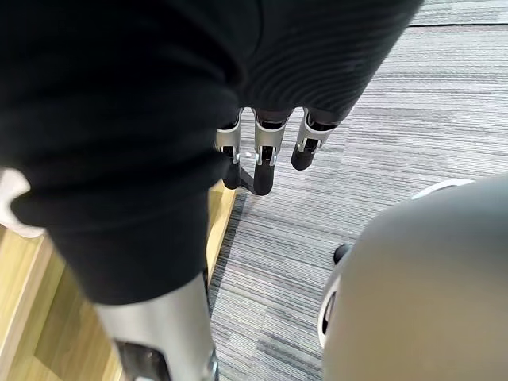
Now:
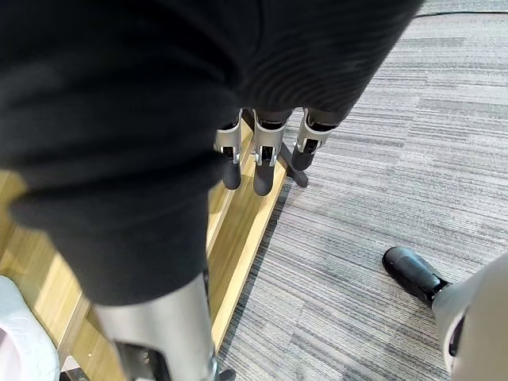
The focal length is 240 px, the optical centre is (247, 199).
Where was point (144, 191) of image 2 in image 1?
on the gripper
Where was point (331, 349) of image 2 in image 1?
[294, 350]
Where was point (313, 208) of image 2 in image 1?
[269, 214]
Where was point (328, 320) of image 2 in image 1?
[289, 322]
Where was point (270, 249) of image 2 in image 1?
[231, 259]
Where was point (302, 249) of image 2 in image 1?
[261, 256]
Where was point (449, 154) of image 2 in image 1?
[383, 156]
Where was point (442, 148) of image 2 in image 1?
[376, 151]
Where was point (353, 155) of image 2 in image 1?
hidden
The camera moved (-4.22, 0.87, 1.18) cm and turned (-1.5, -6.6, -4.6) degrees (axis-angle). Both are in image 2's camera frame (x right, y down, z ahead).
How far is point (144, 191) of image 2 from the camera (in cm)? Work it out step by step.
In image 1: it moves with the camera, so can't triangulate
Depth ≈ 4.8 cm
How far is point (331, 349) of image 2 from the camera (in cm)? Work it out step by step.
In image 1: (294, 350)
Lens distortion: small
With the camera's turn undone = (294, 350) rotated by (1.5, 6.6, 4.6) degrees = (310, 350)
Disparity in x = 310 - 331 = -21 px
Pixels from centre = 310 - 247 = 63 px
Depth = (focal length · move right - pixels from centre · move ahead) / disparity = (240 · (-4.22) - 63 · 1.18) / (-21) = (-1012.8 - 74.34) / (-21) = -1087.14 / (-21) = 51.8 cm
